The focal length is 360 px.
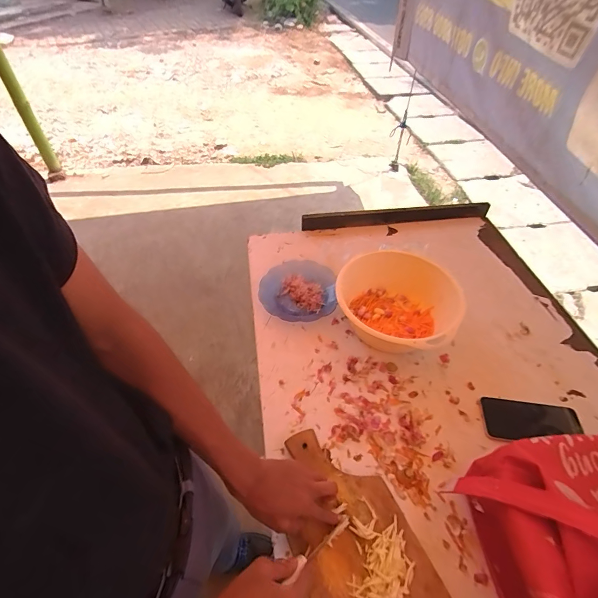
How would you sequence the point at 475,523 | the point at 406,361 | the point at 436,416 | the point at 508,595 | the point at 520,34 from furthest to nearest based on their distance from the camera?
the point at 520,34 → the point at 406,361 → the point at 436,416 → the point at 475,523 → the point at 508,595

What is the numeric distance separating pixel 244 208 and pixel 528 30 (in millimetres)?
1727

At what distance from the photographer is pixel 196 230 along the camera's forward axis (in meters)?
2.243

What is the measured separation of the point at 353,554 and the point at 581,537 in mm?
270

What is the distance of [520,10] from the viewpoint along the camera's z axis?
115.3 cm

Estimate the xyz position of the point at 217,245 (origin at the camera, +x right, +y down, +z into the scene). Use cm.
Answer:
(-49.2, -32.7, 215.2)

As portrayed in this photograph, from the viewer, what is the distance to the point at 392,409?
0.653m

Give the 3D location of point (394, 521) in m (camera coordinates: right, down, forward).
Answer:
(0.136, 0.317, 0.521)

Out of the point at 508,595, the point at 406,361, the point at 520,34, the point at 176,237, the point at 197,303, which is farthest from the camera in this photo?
the point at 176,237

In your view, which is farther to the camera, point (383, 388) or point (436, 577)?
point (383, 388)

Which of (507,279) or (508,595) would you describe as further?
(507,279)

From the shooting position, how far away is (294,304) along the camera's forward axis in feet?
2.658

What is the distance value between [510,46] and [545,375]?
123.5cm

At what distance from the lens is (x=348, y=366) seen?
2.345 ft

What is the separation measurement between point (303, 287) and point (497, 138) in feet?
3.840

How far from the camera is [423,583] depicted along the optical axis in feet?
1.570

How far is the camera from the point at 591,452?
516 millimetres

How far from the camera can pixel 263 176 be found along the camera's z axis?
2.744m

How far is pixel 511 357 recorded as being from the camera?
0.735 m

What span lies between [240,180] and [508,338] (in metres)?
2.330

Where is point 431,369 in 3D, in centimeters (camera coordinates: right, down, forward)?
(26.3, 13.9, 71.7)

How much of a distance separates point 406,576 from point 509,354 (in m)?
0.461

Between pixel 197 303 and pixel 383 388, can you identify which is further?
pixel 197 303
